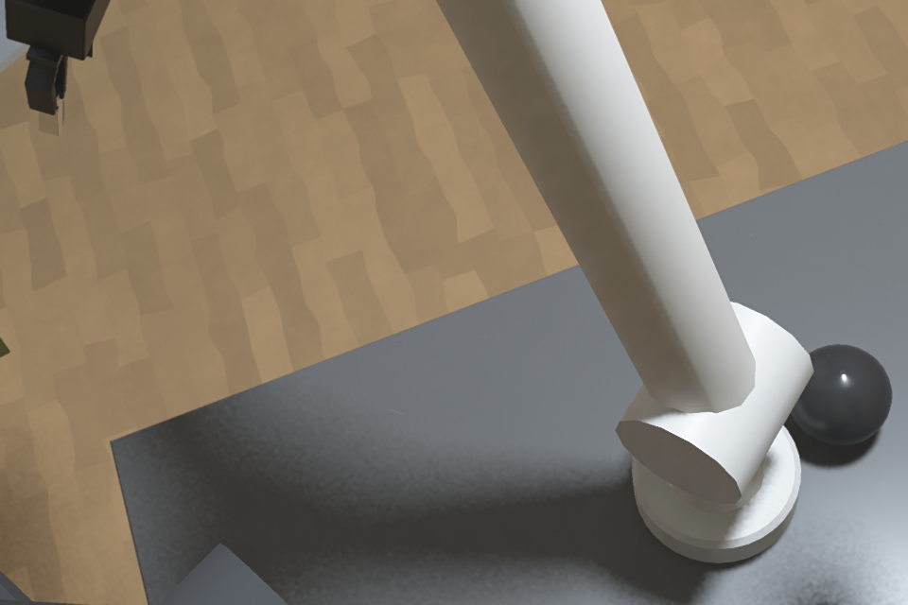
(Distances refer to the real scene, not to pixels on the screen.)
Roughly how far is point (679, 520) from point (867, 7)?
1512 millimetres

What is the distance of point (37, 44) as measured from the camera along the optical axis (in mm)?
964

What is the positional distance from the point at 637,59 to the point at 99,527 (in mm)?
1054

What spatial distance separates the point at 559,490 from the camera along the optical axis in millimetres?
1009

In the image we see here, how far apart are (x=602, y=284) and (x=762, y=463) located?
0.235 meters

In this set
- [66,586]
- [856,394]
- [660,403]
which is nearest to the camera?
[660,403]

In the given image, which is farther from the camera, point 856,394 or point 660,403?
point 856,394

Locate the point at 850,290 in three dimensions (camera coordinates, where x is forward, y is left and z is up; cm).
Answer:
(104.6, -28.0, 0.8)

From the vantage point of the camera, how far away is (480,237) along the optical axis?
2167 mm

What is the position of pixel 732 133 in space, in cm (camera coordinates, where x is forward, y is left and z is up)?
(218.3, -41.0, 24.8)

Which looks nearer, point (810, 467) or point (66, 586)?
point (810, 467)

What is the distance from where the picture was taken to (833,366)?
3.113ft

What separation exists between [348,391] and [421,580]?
15.4 cm

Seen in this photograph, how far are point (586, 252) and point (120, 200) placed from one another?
66.35 inches

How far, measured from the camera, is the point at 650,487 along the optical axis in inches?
37.88

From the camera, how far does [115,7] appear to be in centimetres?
250.1

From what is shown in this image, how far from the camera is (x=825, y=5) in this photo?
226.8 centimetres

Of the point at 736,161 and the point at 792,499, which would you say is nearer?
the point at 792,499

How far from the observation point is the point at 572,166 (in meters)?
0.672

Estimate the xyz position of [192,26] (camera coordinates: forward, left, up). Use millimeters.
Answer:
(2452, 432, 456)

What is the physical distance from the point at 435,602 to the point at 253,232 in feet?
4.331

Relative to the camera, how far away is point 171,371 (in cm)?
214.1

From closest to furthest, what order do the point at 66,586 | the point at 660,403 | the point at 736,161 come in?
the point at 660,403 < the point at 66,586 < the point at 736,161
